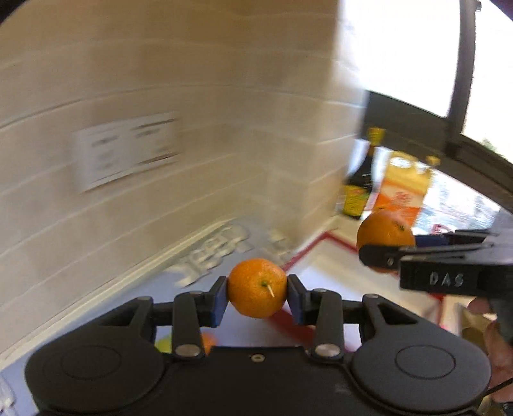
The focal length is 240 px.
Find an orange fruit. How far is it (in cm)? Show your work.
Position in the image: (257, 283)
Endpoints: (257, 258), (257, 317)
Size in the image = 317 - 258 = 59 px
True size ≈ 3.4 cm
Distance = focal length * true size / size in the image = 240 * 3.4 / 59 = 13.8 cm
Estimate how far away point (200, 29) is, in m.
0.280
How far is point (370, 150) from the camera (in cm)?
57.6
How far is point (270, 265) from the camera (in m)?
0.137
